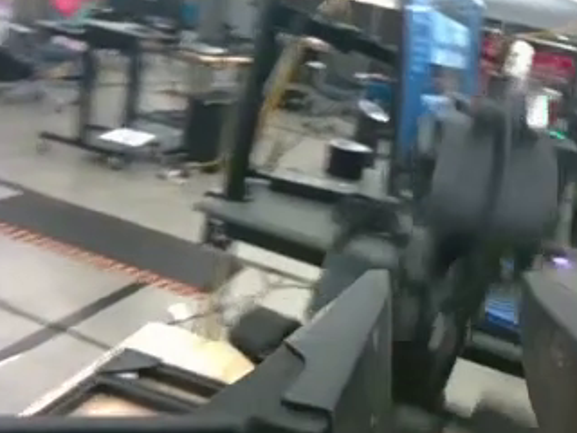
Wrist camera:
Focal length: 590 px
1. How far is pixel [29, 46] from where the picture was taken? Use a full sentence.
Measured from the camera, pixel [29, 46] is 567 centimeters away.
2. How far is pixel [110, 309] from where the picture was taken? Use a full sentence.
Measured from the camera, pixel [110, 309] is 270 centimeters away.
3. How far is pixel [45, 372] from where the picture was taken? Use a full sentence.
Measured from the camera, pixel [45, 372] is 224 centimeters away.
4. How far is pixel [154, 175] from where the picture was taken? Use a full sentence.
Measured from the camera, pixel [154, 175] is 448 centimeters away.
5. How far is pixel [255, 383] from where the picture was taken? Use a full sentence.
Measured from the camera, pixel [255, 383] is 7 centimeters away.
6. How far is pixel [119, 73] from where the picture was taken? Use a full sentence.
Measured from the camera, pixel [119, 73] is 532 centimeters away.
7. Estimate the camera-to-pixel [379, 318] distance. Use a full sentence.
In this image, the depth of pixel [379, 318] is roughly 8 centimeters.
